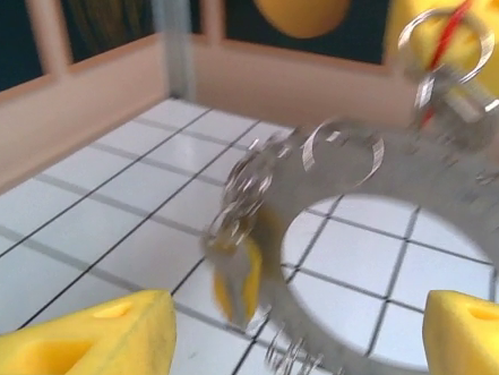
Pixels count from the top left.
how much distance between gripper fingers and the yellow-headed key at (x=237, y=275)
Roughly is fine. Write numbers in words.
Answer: eight centimetres
